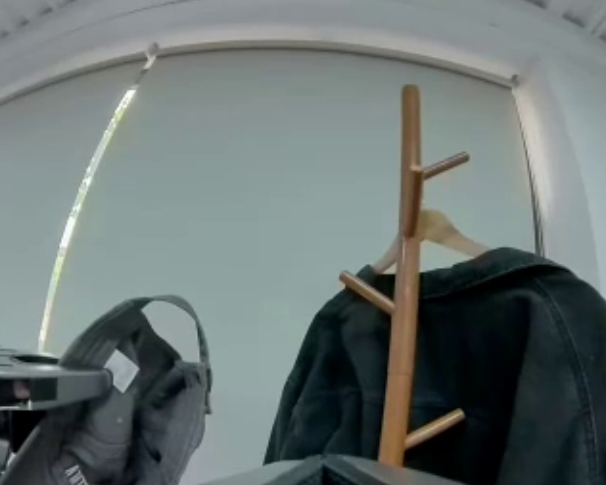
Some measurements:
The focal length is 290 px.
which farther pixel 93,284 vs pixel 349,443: pixel 93,284
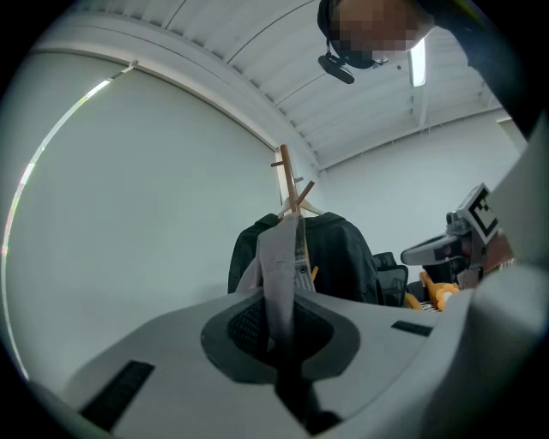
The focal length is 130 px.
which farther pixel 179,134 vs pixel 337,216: pixel 179,134
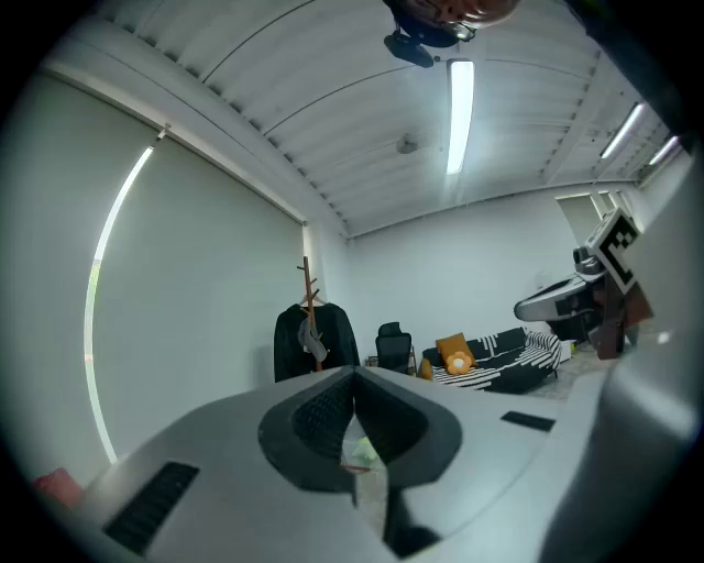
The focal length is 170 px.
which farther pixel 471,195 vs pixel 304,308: pixel 471,195
